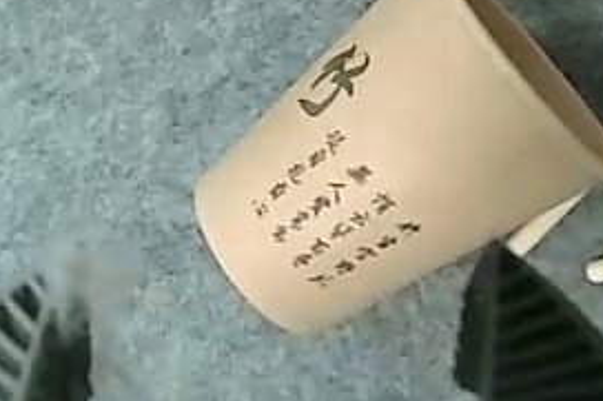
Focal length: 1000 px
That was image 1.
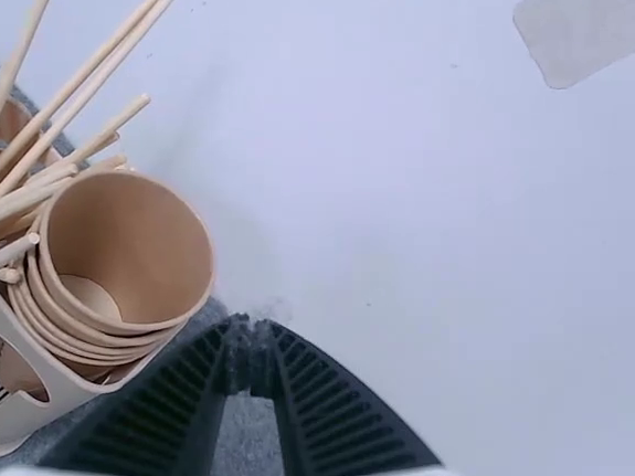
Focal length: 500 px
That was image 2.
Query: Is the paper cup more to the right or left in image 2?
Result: left
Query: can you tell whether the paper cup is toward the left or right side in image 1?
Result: right
